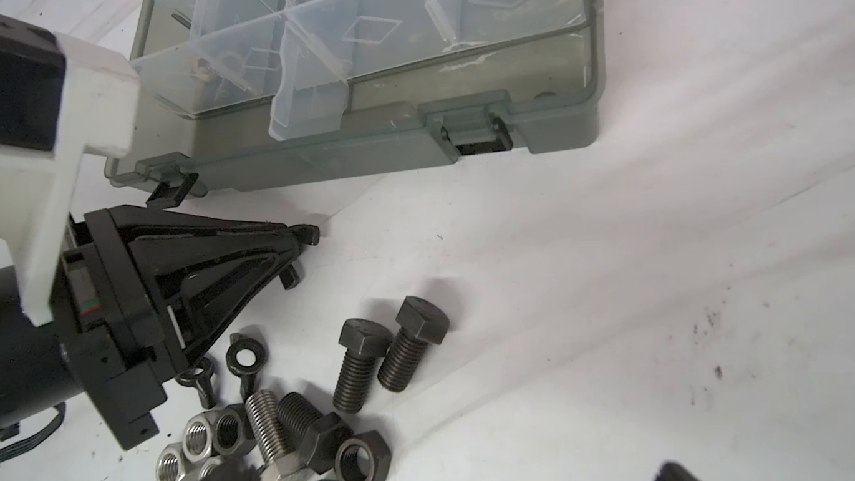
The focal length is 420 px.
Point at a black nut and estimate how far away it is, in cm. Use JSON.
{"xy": [366, 456], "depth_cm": 20.6}
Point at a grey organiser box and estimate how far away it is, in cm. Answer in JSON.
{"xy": [486, 73], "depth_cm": 22.4}
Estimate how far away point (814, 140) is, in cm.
16.2
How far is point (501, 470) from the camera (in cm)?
18.2
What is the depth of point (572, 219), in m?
0.192
